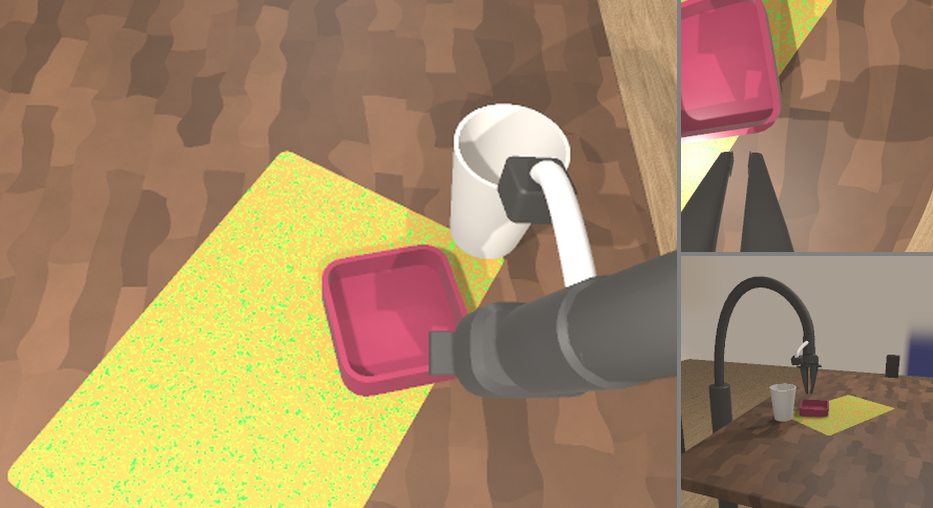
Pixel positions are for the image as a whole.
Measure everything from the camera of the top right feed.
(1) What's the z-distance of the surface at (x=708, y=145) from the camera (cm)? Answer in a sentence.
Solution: The camera sees the surface at (x=708, y=145) at a depth of 16.3 cm.
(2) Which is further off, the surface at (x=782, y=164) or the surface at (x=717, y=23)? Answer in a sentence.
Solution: Seen from the camera, of the surface at (x=782, y=164) and the surface at (x=717, y=23) the further one is the surface at (x=782, y=164).
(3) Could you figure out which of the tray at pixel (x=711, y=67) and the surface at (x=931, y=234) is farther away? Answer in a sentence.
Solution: Of the tray at pixel (x=711, y=67) and the surface at (x=931, y=234), the camera is farther from the surface at (x=931, y=234).
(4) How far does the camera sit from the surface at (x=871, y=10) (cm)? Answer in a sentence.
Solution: The distance between the camera and the surface at (x=871, y=10) comes out to 14.9 cm.
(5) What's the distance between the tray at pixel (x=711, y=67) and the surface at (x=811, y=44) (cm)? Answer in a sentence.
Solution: Between the tray at pixel (x=711, y=67) and the surface at (x=811, y=44), the distance is 7.9 cm.
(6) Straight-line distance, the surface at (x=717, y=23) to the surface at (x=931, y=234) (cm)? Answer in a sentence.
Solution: A string stretched from the surface at (x=717, y=23) to the surface at (x=931, y=234) would measure 175.0 cm.
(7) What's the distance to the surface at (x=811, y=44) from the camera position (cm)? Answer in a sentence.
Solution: The depth at the surface at (x=811, y=44) is 15.3 cm.
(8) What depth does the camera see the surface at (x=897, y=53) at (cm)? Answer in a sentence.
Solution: The photo places the surface at (x=897, y=53) at a depth of 15.8 cm.
